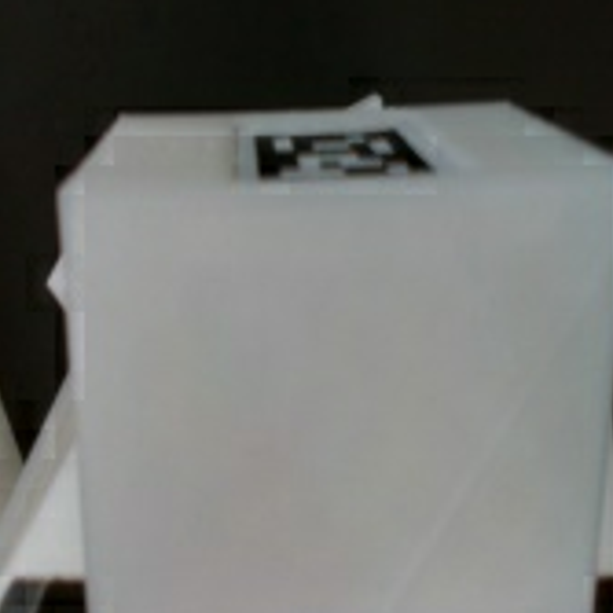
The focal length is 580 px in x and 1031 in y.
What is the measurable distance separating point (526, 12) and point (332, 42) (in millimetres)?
77

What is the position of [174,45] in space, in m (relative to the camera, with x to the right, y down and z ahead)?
(-0.049, -0.054, 0.213)

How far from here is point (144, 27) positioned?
0.691ft

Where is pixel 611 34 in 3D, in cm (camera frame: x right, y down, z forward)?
(12.1, -6.1, 23.4)

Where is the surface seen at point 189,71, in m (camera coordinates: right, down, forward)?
(-0.044, -0.049, 0.215)

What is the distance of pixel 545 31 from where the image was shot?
0.230 meters

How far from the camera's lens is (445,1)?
0.223m

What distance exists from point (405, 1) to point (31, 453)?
0.578ft

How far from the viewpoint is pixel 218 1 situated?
0.212 meters

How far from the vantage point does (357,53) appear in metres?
0.222

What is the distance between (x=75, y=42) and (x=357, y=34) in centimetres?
10.4

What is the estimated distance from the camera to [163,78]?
0.214 metres

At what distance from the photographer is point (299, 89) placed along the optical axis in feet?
0.726

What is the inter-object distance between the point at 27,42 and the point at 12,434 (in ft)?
0.283

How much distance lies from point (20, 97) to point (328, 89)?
0.371ft

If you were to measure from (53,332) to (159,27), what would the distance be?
7.8 centimetres

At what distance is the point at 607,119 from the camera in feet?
0.785

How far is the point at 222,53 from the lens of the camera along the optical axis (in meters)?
0.215
